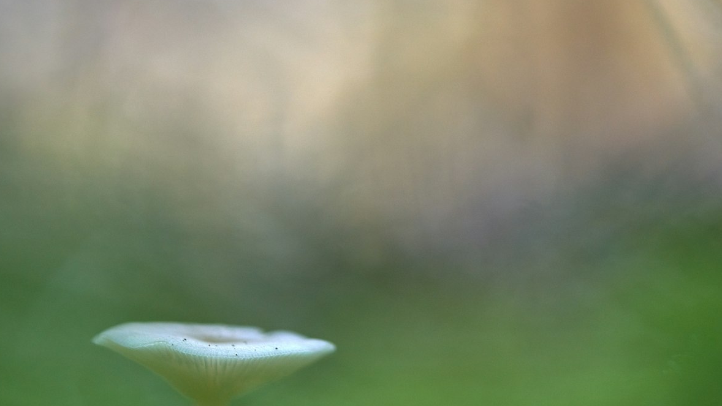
Query: Quick one: depth of the mushroom? Roughly is fine. Spell it out.
Result: one hundred thirty millimetres
